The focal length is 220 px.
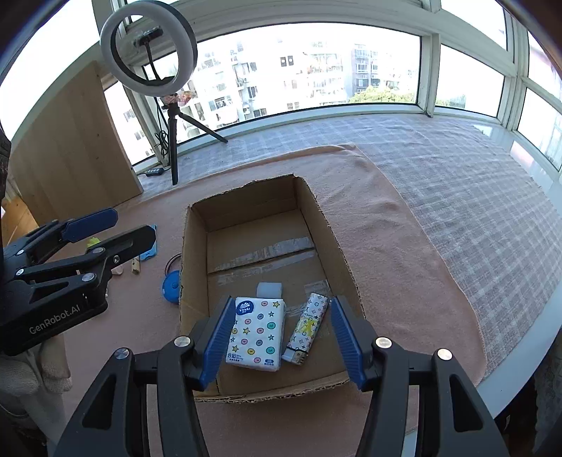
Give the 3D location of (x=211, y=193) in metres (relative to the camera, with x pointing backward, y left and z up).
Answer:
(-0.406, 0.138, 0.099)

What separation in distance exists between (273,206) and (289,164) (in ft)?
0.475

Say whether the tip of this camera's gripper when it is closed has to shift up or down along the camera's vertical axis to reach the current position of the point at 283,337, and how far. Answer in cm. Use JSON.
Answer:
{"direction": "down", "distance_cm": 6.7}

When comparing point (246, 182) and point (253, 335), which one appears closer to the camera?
point (253, 335)

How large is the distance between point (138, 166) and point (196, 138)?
21.6 centimetres

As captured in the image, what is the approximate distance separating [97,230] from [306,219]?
0.860 ft

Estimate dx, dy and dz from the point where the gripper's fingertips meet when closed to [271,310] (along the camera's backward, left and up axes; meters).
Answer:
(-0.085, 0.012, -0.031)

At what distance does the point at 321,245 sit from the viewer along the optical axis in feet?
0.865

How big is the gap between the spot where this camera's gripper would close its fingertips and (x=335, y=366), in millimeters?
128

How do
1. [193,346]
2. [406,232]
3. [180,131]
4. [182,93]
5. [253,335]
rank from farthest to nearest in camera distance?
1. [180,131]
2. [182,93]
3. [406,232]
4. [253,335]
5. [193,346]

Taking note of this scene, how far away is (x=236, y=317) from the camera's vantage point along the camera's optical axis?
21.6 cm

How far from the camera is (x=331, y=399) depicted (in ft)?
0.596

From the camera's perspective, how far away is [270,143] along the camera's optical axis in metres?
0.499

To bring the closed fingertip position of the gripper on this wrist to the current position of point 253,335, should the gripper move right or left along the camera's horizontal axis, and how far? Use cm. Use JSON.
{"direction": "left", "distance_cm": 2.9}

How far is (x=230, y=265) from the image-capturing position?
29.4cm

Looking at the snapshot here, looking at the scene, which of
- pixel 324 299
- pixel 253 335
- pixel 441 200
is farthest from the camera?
pixel 441 200

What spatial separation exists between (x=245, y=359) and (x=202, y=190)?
0.346m

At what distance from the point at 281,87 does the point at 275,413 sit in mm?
705

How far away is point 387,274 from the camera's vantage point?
0.255 m

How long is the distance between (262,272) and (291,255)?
45 millimetres

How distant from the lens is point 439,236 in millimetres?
275

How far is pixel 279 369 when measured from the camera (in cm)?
20.6

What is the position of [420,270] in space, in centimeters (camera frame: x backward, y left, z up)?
(-24.8, -18.6, -3.6)

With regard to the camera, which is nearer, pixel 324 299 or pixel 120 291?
pixel 324 299

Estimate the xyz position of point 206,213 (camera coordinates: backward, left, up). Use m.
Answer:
(-0.312, 0.114, 0.046)

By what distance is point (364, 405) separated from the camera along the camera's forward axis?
0.170 metres

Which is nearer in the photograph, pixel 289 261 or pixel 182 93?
pixel 289 261
